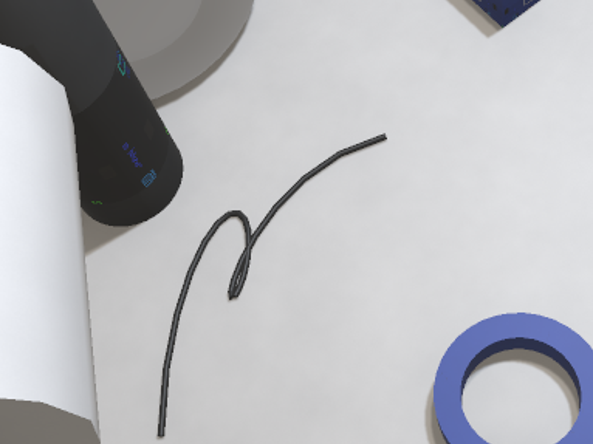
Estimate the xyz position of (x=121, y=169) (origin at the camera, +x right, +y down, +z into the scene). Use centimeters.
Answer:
(-12.2, -3.7, 74.5)

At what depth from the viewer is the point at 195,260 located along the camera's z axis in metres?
0.786

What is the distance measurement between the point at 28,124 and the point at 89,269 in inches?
19.12

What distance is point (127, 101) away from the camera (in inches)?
27.95

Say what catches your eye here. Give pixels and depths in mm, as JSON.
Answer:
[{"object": "bottle", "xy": [58, 33], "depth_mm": 617}]

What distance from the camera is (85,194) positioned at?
76.8 centimetres

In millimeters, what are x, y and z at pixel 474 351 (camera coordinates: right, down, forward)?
(117, 85, 698)

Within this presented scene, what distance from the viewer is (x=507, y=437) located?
2.280 ft

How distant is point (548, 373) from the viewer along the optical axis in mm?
708

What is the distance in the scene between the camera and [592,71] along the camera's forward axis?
31.42 inches

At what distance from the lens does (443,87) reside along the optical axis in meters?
0.816

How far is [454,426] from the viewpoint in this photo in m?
0.680
